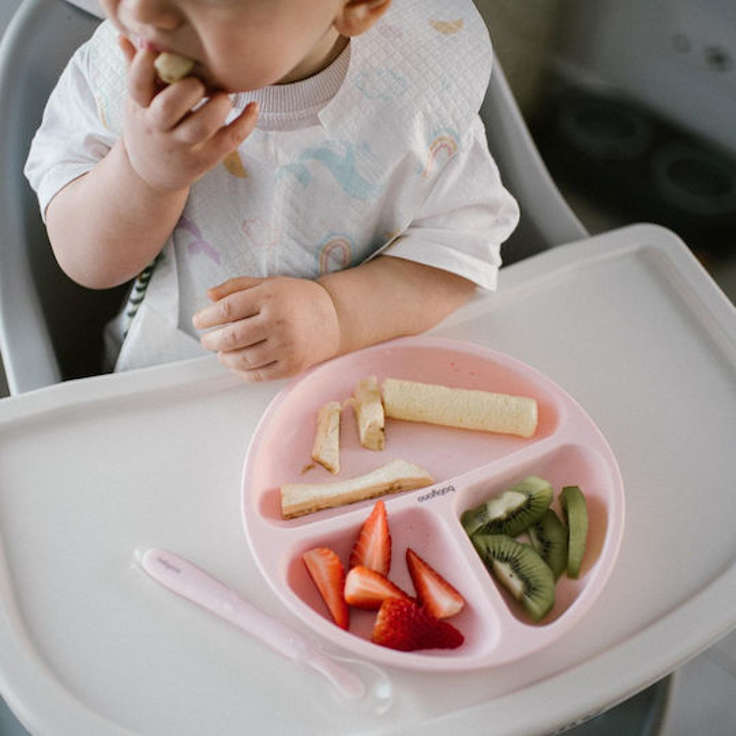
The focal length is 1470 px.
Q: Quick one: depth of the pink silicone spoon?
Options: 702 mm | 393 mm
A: 702 mm
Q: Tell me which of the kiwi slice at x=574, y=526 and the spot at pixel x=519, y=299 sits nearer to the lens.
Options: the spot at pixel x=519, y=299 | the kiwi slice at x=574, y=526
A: the kiwi slice at x=574, y=526
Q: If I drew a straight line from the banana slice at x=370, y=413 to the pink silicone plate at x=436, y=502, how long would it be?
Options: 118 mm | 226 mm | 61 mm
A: 61 mm
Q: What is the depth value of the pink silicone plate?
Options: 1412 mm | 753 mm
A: 753 mm
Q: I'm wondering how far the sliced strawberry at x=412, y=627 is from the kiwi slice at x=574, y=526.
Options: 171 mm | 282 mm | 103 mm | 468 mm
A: 103 mm
